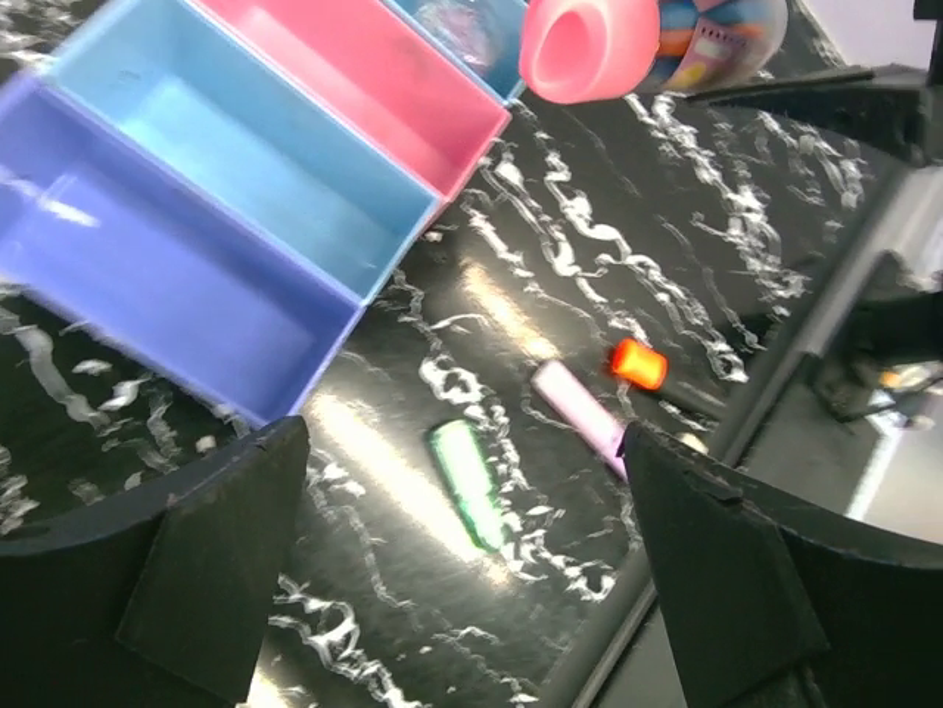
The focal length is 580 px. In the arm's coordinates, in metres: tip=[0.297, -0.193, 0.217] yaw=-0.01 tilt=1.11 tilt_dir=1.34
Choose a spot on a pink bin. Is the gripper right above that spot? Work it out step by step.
Pink bin: pixel (348, 52)
Going straight down, the gripper lands at: (329, 455)
Offset right in the image ≈ -0.008 m, after correcting for the viewing angle (in raw pixels, the point is right of the landing spot)
Offset up in the image ≈ 0.244 m
Image right, in the arm's axes = (cos(yaw), sin(yaw)) = (cos(-0.01), sin(-0.01)) = (1.000, -0.010)
Image up, in the arm's axes = (-sin(yaw), cos(yaw)) = (0.010, 1.000)
Move = offset right × image right + offset up × image up = -0.008 × (1.000, -0.010) + 0.244 × (0.010, 1.000) = (-0.006, 0.244) m
Target = tip + move = (0.297, -0.193) + (-0.006, 0.244) = (0.291, 0.051) m
Distance to move = √((-0.006)² + 0.244²) = 0.244 m
Lined up (within 0.02 m)? 0.244 ≥ 0.02, so no
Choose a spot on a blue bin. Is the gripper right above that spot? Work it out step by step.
Blue bin: pixel (149, 65)
Going straight down, the gripper lands at: (329, 455)
Offset right in the image ≈ -0.112 m
Offset up in the image ≈ 0.201 m
Image right, in the arm's axes = (cos(yaw), sin(yaw)) = (cos(-0.01), sin(-0.01)) = (1.000, -0.010)
Image up, in the arm's axes = (-sin(yaw), cos(yaw)) = (0.010, 1.000)
Move = offset right × image right + offset up × image up = -0.112 × (1.000, -0.010) + 0.201 × (0.010, 1.000) = (-0.110, 0.202) m
Target = tip + move = (0.297, -0.193) + (-0.110, 0.202) = (0.187, 0.009) m
Distance to move = √((-0.110)² + 0.202²) = 0.230 m
Lined up (within 0.02 m)? 0.230 ≥ 0.02, so no
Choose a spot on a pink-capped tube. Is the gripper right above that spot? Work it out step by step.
Pink-capped tube: pixel (562, 390)
Going straight down, the gripper lands at: (329, 455)
Offset right in the image ≈ 0.151 m
Offset up in the image ≈ 0.047 m
Image right, in the arm's axes = (cos(yaw), sin(yaw)) = (cos(-0.01), sin(-0.01)) = (1.000, -0.010)
Image up, in the arm's axes = (-sin(yaw), cos(yaw)) = (0.010, 1.000)
Move = offset right × image right + offset up × image up = 0.151 × (1.000, -0.010) + 0.047 × (0.010, 1.000) = (0.151, 0.045) m
Target = tip + move = (0.297, -0.193) + (0.151, 0.045) = (0.448, -0.148) m
Distance to move = √(0.151² + 0.045²) = 0.158 m
Lined up (within 0.02 m)? 0.158 ≥ 0.02, so no
